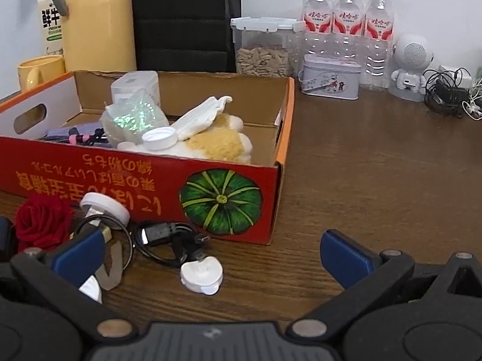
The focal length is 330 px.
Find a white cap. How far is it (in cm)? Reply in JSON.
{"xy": [199, 276], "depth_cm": 20.8}
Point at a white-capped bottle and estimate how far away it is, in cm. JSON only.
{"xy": [380, 9], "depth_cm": 55.5}
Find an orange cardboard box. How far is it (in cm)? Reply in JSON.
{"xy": [231, 200], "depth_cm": 23.0}
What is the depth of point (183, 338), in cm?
5.4
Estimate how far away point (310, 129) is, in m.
0.447
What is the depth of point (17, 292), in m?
0.074
